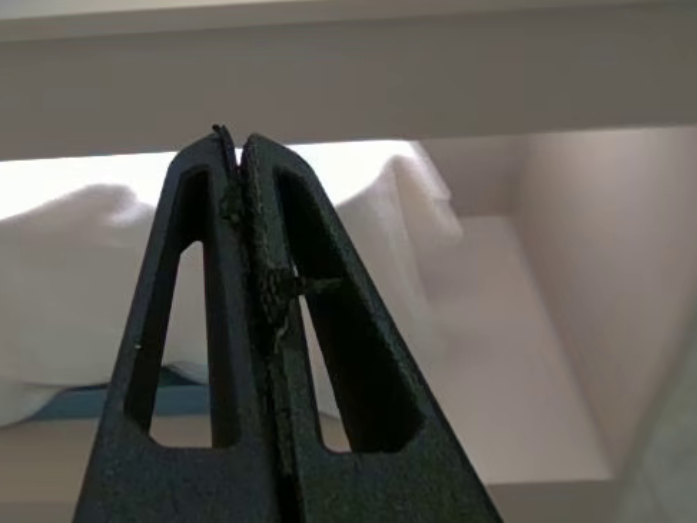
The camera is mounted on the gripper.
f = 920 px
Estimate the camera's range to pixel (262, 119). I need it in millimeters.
541
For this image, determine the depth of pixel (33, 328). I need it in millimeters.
772
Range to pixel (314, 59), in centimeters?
51.5
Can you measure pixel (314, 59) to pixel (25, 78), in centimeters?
16.1
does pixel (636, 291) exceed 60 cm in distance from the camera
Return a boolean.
true
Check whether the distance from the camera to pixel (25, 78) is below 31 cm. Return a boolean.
false
